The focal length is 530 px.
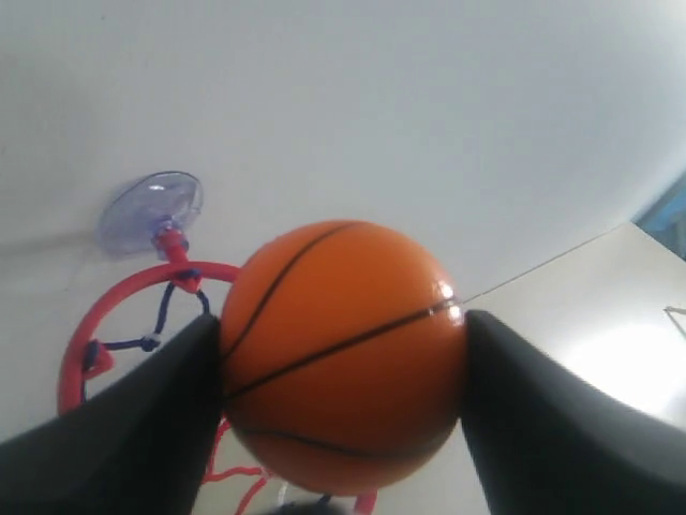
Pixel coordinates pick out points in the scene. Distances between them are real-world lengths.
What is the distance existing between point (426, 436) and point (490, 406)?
0.016 m

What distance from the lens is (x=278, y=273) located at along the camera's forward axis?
0.350ft

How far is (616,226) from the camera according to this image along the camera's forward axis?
1609 mm

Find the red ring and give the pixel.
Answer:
(119, 311)

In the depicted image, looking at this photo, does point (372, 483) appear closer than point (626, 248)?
Yes

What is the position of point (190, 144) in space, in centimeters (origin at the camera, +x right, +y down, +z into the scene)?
(-5.0, -3.0, 17.6)

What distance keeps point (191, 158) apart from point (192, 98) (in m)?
0.024

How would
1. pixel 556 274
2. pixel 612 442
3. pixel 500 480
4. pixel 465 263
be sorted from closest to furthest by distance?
pixel 612 442 < pixel 500 480 < pixel 465 263 < pixel 556 274

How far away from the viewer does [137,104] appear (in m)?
0.154

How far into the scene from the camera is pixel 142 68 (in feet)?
0.486

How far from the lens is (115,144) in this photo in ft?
0.520

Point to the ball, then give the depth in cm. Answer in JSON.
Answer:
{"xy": [343, 355], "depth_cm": 10.0}

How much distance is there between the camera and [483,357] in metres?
0.099

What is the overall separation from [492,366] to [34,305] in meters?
0.159

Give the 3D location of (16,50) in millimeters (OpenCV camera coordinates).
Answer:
(-76, -43, 125)

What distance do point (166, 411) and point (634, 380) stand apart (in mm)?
926

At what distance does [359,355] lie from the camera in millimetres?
100

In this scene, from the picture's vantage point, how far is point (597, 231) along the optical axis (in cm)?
133.6

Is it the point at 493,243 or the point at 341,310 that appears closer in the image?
the point at 341,310
